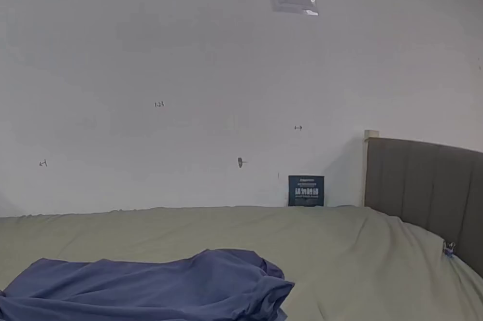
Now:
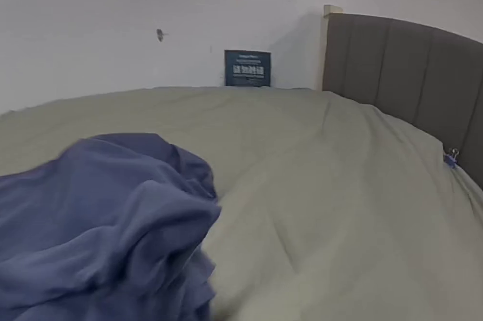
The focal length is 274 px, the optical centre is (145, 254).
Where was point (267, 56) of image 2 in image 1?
[321, 179]
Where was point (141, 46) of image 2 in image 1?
[225, 170]
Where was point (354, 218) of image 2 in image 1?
[363, 298]
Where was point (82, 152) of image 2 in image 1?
[216, 258]
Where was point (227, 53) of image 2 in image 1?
[290, 178]
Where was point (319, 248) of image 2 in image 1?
[340, 313]
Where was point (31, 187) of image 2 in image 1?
[174, 274]
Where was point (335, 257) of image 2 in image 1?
[348, 318]
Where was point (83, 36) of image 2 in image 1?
[182, 158]
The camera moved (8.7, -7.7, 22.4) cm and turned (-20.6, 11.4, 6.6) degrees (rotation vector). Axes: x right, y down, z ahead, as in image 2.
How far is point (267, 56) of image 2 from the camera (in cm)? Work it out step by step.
Same point in image 1: (321, 179)
Lens distortion: too large to triangulate
Depth ≈ 75.0 cm
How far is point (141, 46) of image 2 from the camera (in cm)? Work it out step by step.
Same point in image 1: (225, 170)
Lens distortion: too large to triangulate
Depth ≈ 75.8 cm
